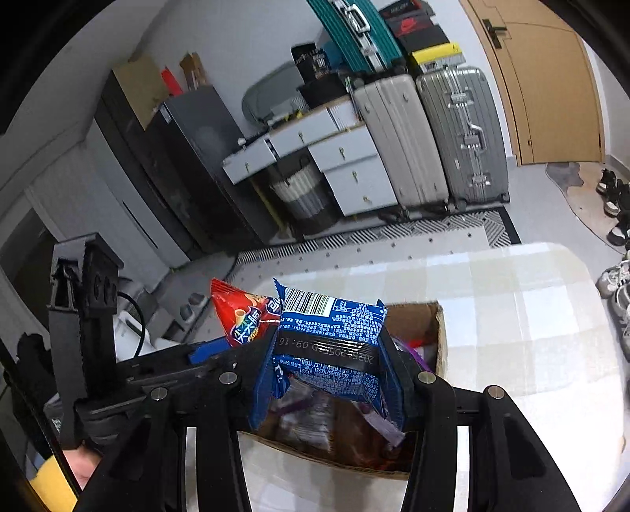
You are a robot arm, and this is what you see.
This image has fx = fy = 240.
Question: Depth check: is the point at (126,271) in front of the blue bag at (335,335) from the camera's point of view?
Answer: no

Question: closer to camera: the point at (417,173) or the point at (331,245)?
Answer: the point at (417,173)

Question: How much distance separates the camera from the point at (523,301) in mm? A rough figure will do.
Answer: 250 mm

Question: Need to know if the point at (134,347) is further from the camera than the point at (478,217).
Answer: no

